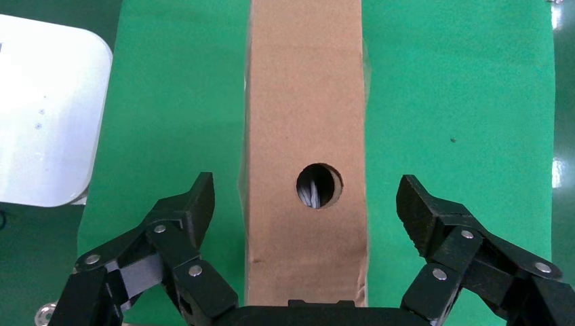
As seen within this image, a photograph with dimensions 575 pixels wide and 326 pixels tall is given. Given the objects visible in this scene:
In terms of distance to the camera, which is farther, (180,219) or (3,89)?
(3,89)

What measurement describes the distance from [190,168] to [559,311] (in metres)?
0.333

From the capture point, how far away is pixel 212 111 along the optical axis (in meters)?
0.357

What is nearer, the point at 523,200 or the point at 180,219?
the point at 180,219

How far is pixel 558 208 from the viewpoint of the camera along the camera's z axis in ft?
1.261

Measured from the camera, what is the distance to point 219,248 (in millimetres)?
342

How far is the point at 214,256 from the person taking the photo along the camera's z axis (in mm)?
341

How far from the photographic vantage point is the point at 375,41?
382mm

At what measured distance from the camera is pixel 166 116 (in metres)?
0.355

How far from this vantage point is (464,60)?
1.247 ft

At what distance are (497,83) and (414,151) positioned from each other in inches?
5.70

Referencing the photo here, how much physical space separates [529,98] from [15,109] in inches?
25.54

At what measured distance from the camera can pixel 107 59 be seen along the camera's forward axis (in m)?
0.374

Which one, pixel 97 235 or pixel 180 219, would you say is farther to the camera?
pixel 97 235

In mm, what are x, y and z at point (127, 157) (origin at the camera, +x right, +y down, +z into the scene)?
(-192, -10, 349)

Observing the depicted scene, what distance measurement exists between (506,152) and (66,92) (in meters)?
0.558

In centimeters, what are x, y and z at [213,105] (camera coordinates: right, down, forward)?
(-9.1, -7.3, 35.7)

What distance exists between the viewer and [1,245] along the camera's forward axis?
1.196 ft

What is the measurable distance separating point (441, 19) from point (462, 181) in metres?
0.213

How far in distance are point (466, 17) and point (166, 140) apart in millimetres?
416

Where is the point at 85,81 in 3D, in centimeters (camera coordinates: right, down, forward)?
(-25.5, -10.6, 36.6)
